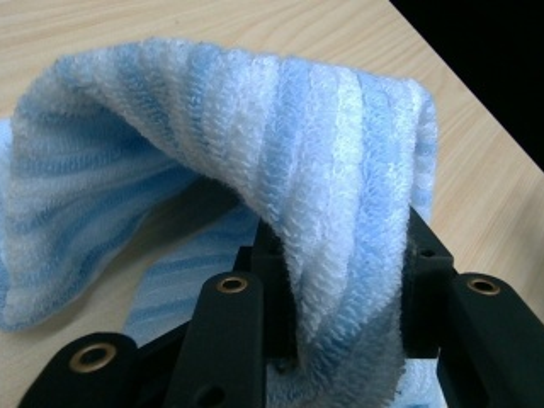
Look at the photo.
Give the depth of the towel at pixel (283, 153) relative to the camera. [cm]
7.7 cm from the camera.
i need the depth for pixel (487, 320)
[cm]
About 5.9 cm from the camera.
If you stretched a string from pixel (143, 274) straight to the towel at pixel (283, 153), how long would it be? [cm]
Around 11.6 cm.
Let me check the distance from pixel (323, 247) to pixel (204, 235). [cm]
About 11.9 cm apart.
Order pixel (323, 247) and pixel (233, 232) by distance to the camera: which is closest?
Going with pixel (323, 247).
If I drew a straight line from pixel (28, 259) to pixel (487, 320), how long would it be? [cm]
It's about 11.4 cm.
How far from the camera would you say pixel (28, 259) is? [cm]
Estimated at 10.7 cm.
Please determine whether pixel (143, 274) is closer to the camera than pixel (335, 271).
Nope.
